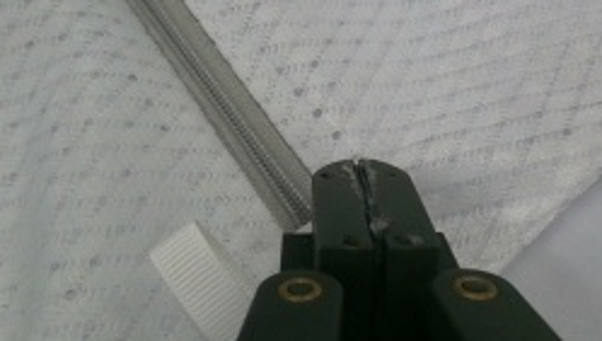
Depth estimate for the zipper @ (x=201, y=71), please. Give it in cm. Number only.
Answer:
13.2
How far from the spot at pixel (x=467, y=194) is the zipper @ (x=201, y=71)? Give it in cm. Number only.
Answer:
7.1
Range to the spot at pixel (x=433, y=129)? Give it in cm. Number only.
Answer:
11.9
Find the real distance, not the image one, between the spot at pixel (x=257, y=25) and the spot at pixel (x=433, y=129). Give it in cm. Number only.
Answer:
5.7
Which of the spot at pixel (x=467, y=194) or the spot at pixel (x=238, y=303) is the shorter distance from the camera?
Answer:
spot at pixel (x=238, y=303)
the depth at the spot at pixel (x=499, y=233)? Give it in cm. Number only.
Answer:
10.3
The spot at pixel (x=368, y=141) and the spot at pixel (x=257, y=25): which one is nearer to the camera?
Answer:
spot at pixel (x=368, y=141)
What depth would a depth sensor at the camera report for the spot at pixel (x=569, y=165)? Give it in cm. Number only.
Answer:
10.8
